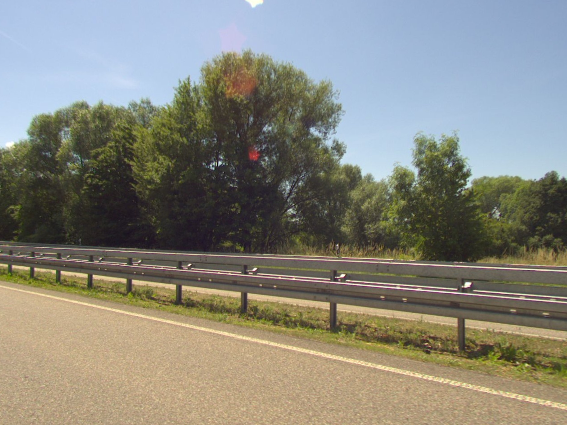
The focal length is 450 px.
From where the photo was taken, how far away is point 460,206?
68.7 ft

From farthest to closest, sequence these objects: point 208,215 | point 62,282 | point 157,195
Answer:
point 157,195, point 208,215, point 62,282

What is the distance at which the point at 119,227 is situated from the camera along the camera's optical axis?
4084cm

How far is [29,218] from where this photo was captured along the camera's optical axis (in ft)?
174

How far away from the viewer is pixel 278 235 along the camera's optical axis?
3769 centimetres

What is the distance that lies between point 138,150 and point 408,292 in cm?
3447

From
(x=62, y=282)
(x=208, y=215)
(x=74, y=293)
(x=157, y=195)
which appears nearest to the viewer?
(x=74, y=293)

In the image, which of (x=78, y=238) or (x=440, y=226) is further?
(x=78, y=238)

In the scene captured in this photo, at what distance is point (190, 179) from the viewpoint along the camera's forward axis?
104ft

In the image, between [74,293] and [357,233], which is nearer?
[74,293]

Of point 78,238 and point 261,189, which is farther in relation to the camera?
point 78,238

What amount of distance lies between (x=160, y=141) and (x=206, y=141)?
22.0 ft

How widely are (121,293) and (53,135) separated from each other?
1795 inches

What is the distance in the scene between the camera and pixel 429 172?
20743 millimetres

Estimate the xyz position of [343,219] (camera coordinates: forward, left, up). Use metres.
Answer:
(40.94, -5.42, -0.63)

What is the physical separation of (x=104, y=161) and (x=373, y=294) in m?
39.2

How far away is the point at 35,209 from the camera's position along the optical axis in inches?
2110

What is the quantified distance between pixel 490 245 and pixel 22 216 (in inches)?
2039

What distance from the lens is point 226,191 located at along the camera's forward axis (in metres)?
33.1

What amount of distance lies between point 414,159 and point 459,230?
375 centimetres

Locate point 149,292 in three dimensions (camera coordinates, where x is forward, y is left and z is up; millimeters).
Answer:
(10788, 3277, -1897)

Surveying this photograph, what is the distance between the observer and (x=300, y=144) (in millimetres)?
39365

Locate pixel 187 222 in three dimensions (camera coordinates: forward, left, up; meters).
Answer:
(34.22, 7.34, -0.75)
